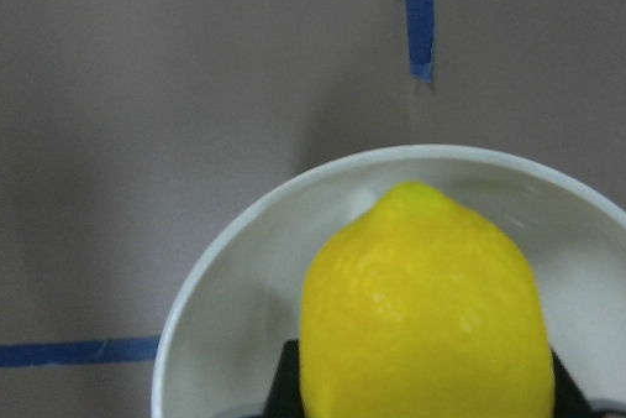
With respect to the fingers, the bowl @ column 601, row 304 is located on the right.
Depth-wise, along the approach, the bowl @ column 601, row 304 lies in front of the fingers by 2.0 in.
